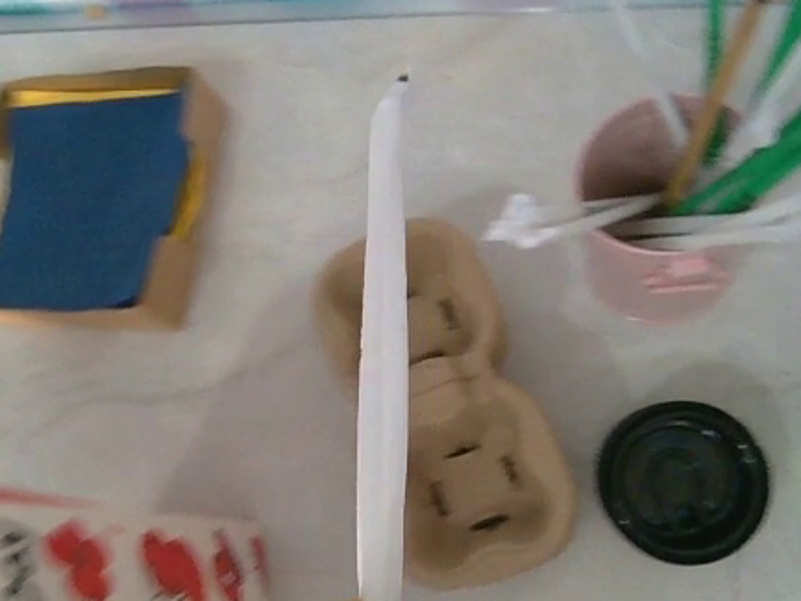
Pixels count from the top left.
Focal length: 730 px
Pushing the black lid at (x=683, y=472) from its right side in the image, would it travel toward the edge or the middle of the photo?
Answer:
the middle
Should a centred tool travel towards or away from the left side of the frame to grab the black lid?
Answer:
away from
